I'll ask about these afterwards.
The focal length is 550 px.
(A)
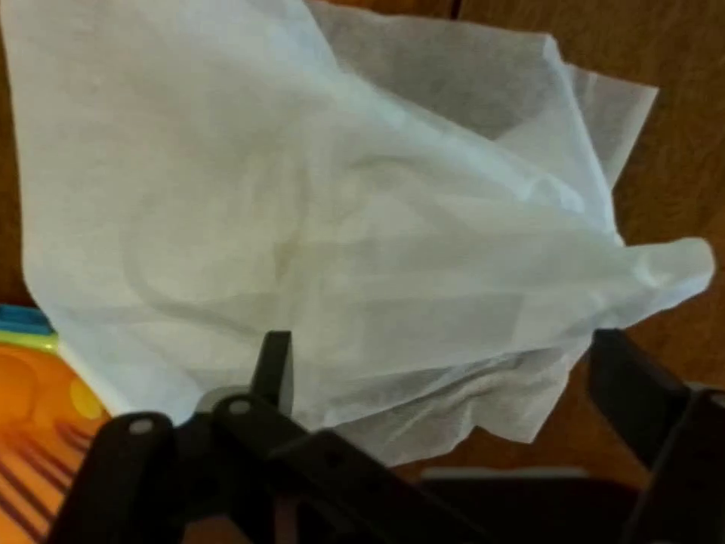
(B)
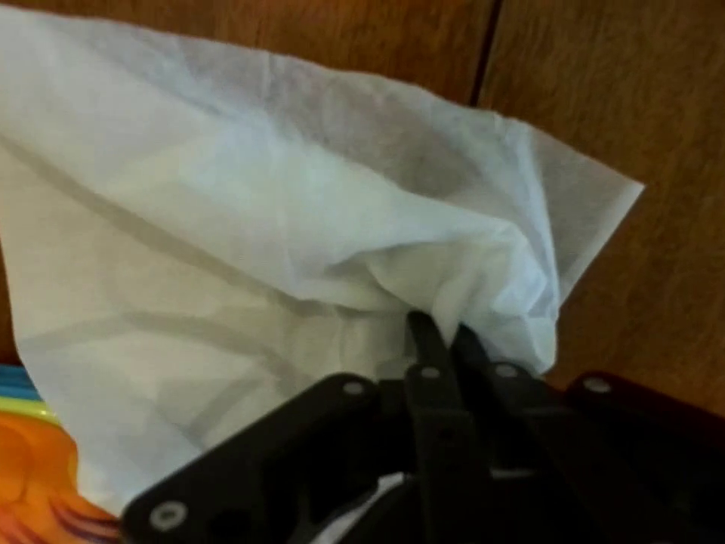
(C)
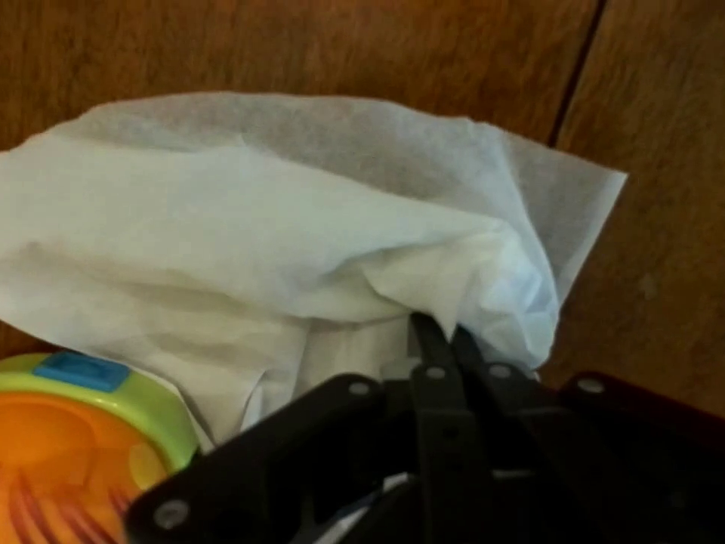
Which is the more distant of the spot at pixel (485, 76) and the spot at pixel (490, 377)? spot at pixel (485, 76)
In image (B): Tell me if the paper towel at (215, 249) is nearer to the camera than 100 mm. No
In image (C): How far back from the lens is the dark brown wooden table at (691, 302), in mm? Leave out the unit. 171
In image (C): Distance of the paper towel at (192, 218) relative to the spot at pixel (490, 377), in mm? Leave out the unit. 89
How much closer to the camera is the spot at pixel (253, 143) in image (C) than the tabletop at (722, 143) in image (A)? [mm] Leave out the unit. 32
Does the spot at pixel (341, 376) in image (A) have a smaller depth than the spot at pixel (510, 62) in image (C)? No
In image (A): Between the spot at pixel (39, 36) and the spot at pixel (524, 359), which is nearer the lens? spot at pixel (39, 36)
